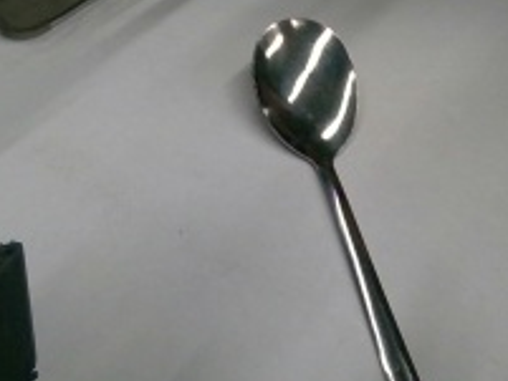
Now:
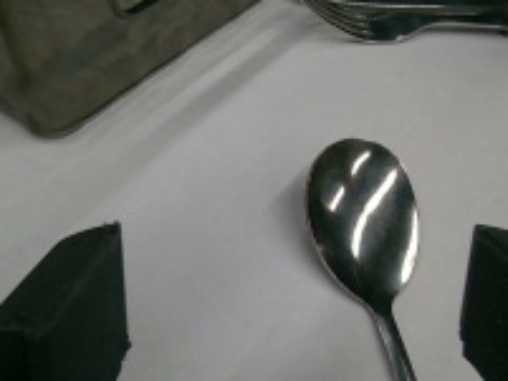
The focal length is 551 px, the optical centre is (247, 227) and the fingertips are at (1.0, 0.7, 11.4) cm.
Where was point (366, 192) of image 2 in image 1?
[304, 52]
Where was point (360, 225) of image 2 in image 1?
[299, 82]
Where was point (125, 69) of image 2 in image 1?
out of view
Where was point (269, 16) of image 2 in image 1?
out of view
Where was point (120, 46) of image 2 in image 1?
out of view
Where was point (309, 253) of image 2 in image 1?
[258, 120]
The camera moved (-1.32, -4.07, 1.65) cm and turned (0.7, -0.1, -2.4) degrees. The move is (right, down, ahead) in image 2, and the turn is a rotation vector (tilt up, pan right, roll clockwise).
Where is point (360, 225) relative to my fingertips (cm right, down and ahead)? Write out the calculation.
Match in image 1: (299, 82)
Lens distortion: small
With the camera's turn undone = (299, 82) rotated by (-0.7, 0.1, 2.4) degrees = (306, 91)
Disparity in y = 91 - 225 = -134 px
Pixels from centre = 91 - 227 = -136 px
Depth = (focal length · move down - pixels from centre · move ahead) / disparity = (551 · (-4.07) - (-136) · 1.65) / (-134) = (-2242.57 - (-224.4)) / (-134) = -2018.17 / (-134) = 15.1 cm
Right of the camera = (x - centre x) · depth / focal length = (360 - 247) · 15.1 / 551 = 3.1 cm
Down from the camera = (y - centre y) · depth / focal length = (225 - 227) · 15.1 / 551 = -0.1 cm
From the fingertips = (right, down, depth) - fingertips = (3.1, -0.1, 15.1) - (1.0, 0.7, 11.4) = (2.1, -0.8, 3.7) cm
If I closed now, would that point be between the fingertips? no
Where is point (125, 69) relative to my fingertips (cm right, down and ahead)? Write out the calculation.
Match in image 1: out of view, so can't triangulate
Depth ≈ 19.5 cm
Right of the camera = (x - centre x) · depth / focal length = (125 - 247) · 19.5 / 551 = -4.3 cm
Down from the camera = (y - centre y) · depth / focal length = (69 - 227) · 19.5 / 551 = -5.6 cm
From the fingertips = (right, down, depth) - fingertips = (-4.3, -5.6, 19.5) - (1.0, 0.7, 11.4) = (-5.3, -6.3, 8.1) cm
If I closed now, would that point be between the fingertips? no
